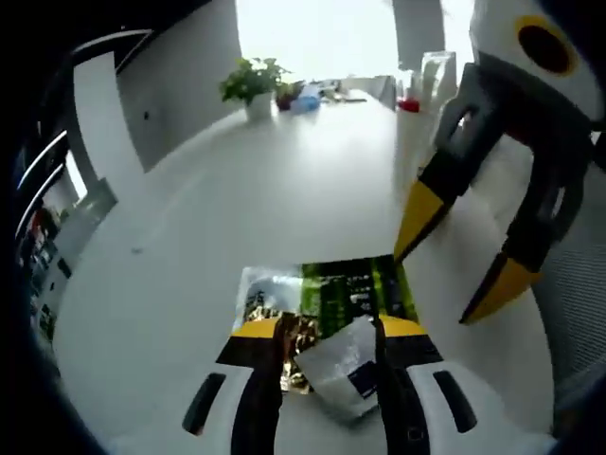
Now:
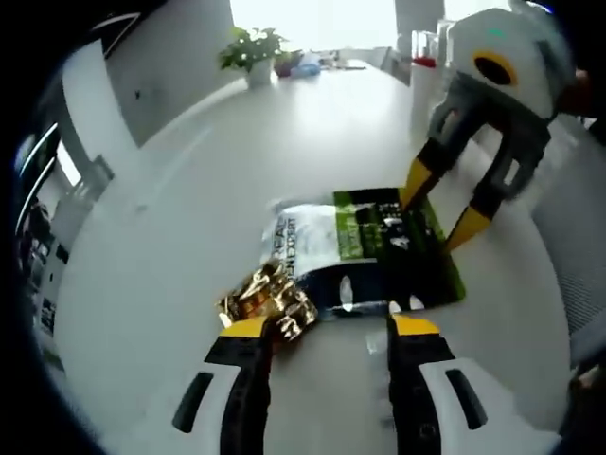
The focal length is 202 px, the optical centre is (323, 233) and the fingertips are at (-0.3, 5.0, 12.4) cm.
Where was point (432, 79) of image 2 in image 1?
[415, 123]
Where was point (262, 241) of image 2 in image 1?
[236, 309]
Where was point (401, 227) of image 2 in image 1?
[366, 304]
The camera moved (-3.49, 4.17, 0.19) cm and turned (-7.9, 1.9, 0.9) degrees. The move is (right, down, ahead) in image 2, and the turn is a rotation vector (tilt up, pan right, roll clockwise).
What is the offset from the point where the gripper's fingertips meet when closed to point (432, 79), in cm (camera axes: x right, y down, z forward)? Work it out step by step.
Same point in image 1: (415, 123)
Lens distortion: too large to triangulate
Depth ≈ 14.6 cm
Right of the camera ≈ 11.9 cm
Down from the camera ≈ -16.8 cm
From the fingertips = (right, down, depth) − fingertips = (11.9, -16.8, 14.6) − (-0.3, 5.0, 12.4) = (12.2, -21.8, 2.2) cm
Would the fingertips close on that exact spot? no
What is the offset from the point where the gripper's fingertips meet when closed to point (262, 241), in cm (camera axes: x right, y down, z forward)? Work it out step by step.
Same point in image 1: (236, 309)
Lens distortion: too large to triangulate
Depth ≈ 17.1 cm
Right of the camera = (x − centre x) × depth / focal length = (262 − 323) × 17.1 / 202 = -5.2 cm
Down from the camera = (y − centre y) × depth / focal length = (241 − 233) × 17.1 / 202 = 0.7 cm
From the fingertips = (right, down, depth) − fingertips = (-5.2, 0.7, 17.1) − (-0.3, 5.0, 12.4) = (-4.9, -4.3, 4.7) cm
Would the fingertips close on that exact spot? no
